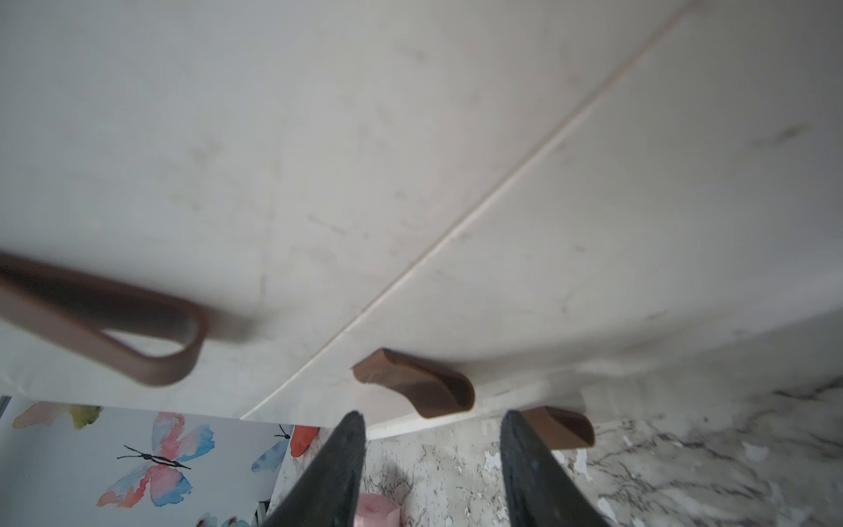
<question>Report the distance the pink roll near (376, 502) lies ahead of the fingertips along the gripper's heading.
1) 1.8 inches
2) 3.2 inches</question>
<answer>2</answer>
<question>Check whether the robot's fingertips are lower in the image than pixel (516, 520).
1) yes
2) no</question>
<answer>2</answer>
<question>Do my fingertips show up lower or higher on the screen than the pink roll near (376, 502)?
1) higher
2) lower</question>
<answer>1</answer>
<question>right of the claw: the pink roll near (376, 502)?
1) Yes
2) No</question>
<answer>2</answer>
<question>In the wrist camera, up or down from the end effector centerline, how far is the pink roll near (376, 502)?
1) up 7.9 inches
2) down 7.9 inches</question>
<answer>2</answer>
